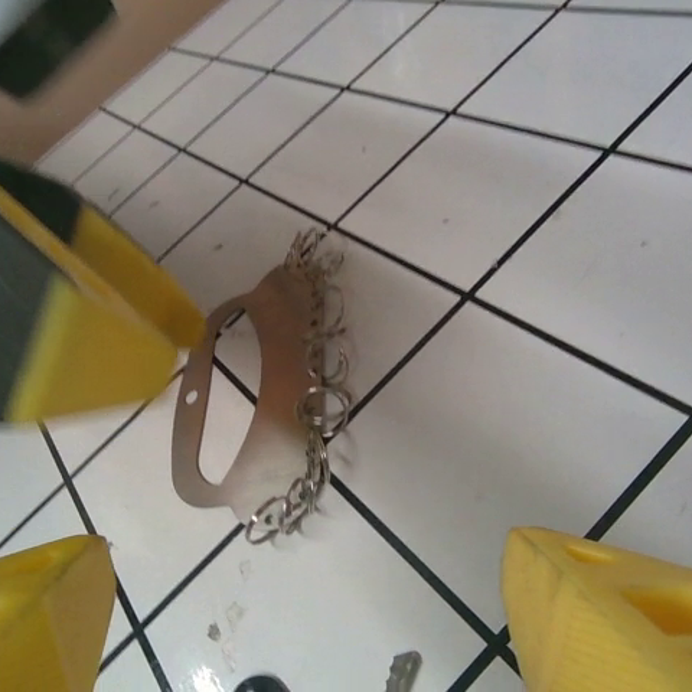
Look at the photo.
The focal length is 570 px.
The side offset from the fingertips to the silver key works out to 3.5cm to the right.
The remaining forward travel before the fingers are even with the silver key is 5.1cm.
